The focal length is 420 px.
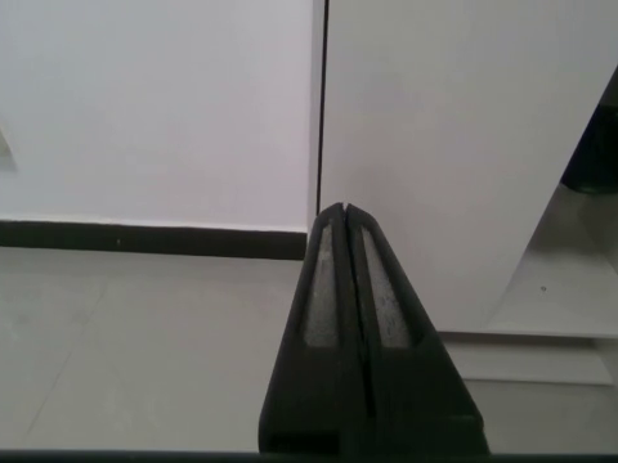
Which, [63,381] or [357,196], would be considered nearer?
[357,196]

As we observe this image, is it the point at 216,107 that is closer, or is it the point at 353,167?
the point at 353,167

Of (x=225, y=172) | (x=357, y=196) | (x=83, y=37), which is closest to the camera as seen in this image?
(x=357, y=196)

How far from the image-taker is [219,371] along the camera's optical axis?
2.360 feet

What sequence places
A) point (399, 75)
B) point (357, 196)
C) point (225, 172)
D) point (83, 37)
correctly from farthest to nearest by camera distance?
point (225, 172) → point (83, 37) → point (357, 196) → point (399, 75)

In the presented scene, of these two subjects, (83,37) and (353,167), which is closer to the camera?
(353,167)

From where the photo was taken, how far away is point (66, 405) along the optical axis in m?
0.672

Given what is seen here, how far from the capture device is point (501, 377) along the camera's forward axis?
2.321 feet

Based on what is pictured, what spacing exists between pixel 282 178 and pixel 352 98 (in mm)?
418

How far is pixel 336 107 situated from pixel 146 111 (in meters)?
0.451

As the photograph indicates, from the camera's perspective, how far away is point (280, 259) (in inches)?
35.60

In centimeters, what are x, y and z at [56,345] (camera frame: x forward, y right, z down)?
(75.1, -45.7, 20.6)

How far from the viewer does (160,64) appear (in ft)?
2.149

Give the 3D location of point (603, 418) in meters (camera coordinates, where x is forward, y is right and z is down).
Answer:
(0.673, 0.483, 0.307)

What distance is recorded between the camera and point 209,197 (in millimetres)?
819

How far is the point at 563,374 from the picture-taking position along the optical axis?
2.334 ft

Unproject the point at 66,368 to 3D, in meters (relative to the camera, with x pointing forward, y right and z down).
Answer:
(0.718, -0.420, 0.237)

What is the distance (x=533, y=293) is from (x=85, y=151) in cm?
81.1

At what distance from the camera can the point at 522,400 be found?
69.4 cm

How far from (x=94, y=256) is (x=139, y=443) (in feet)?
1.418

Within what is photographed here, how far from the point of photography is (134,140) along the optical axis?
745 millimetres

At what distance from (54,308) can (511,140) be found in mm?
836

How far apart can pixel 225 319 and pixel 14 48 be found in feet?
1.841
